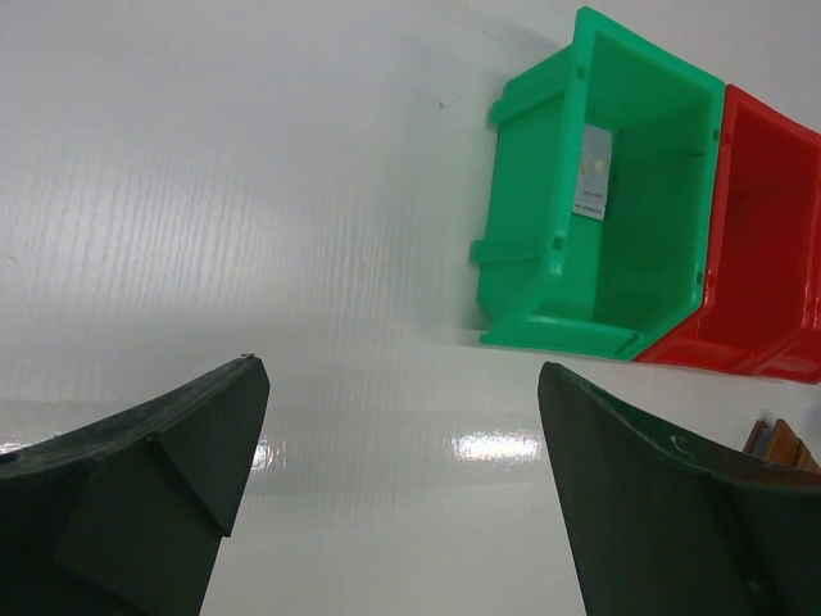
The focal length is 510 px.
### How much approach distance remains between the fingertips and the green bin @ (574, 282)? No need to be exact. Reply in plain English.
Still 15 centimetres.

### What's the sideways correction so the jaws line up with the green bin @ (574, 282)? No need to be exact. Reply in plain English.
Close to 11 centimetres to the right.

